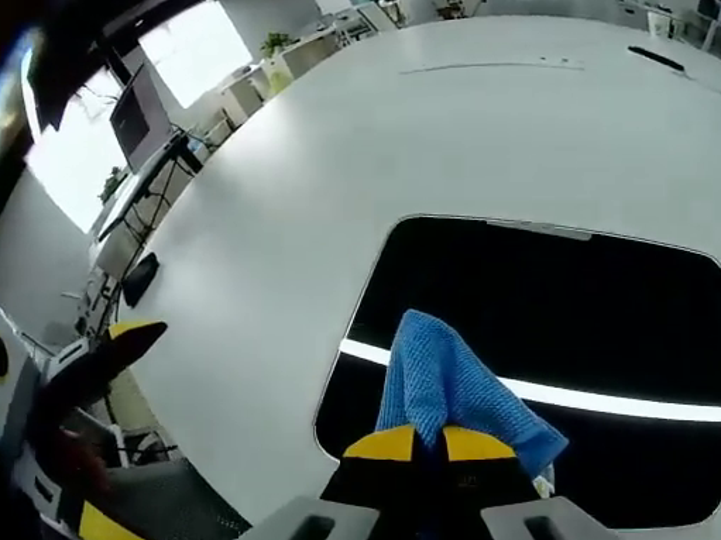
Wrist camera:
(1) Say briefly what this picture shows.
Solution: A gripper is holding a cloth at a shiny dark panel on a large pale table in an office-like room.
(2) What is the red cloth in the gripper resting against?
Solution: The cloth is blue, not red; it's against a shiny black panel.
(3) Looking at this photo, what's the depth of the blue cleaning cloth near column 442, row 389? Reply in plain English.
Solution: The camera is separated from the blue cleaning cloth near column 442, row 389 by 100 mm.
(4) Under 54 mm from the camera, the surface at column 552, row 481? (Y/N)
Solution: N.
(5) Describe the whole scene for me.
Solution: A gripper with yellow and black fingertips holds a piece of fabric over a glossy dark panel lying on a pale tabletop. Another gripper arm shows at the left edge. Bright windows, a monitor and some plants are in the background of the room.
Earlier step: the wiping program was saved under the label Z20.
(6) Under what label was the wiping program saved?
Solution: The wiping program was saved under the label Z20.
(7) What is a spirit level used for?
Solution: It is used to check whether a surface is level or upright.
